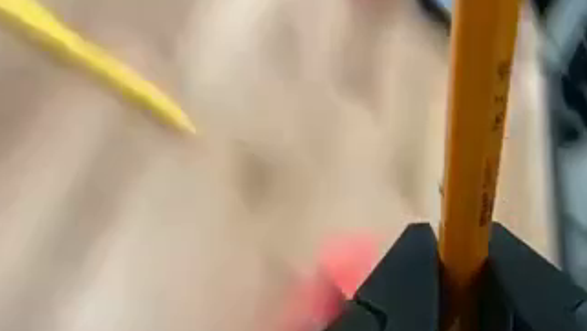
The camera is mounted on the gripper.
closer to camera: the yellow pencil @ (x=72, y=48) or the orange pencil @ (x=469, y=74)?
the orange pencil
Which sits in front relative to the camera, the spot at (x=527, y=238) or the spot at (x=534, y=94)?
the spot at (x=527, y=238)
Please report the distance between the lens and the spot at (x=405, y=101).
466 millimeters
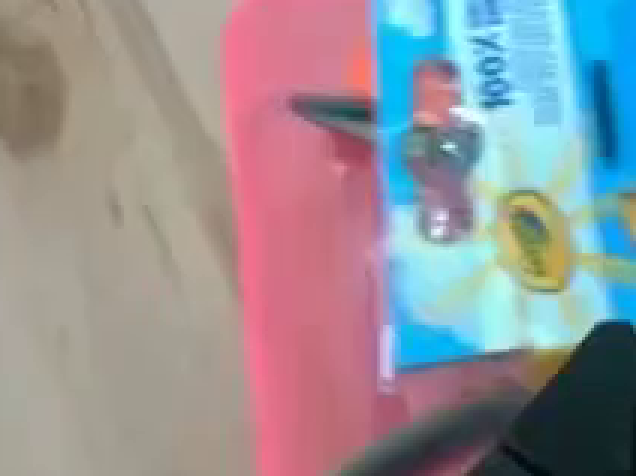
Which sits in front relative to the camera, the spot at (x=519, y=242) or the spot at (x=318, y=239)?
the spot at (x=519, y=242)
Please report the distance between the lens and the spot at (x=221, y=269).
210 millimeters
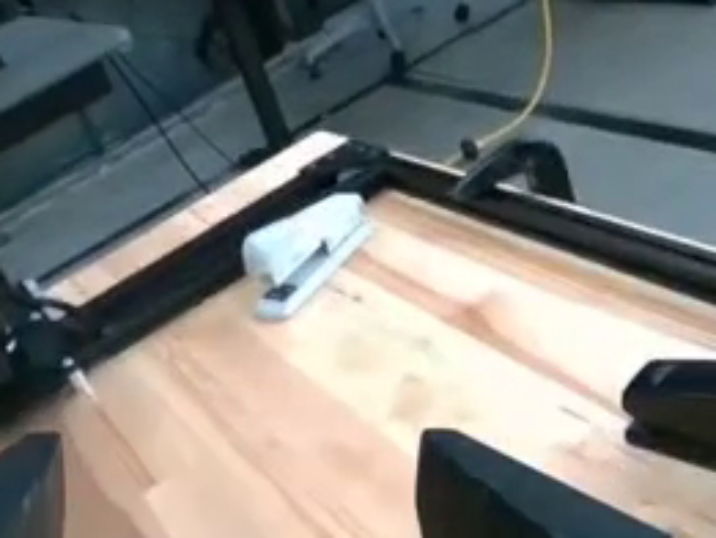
Which sits in front relative to the camera, the spot at (x=297, y=100) or the spot at (x=508, y=155)?
the spot at (x=508, y=155)
Please report the distance between the lens and the spot at (x=242, y=124).
3615 millimeters
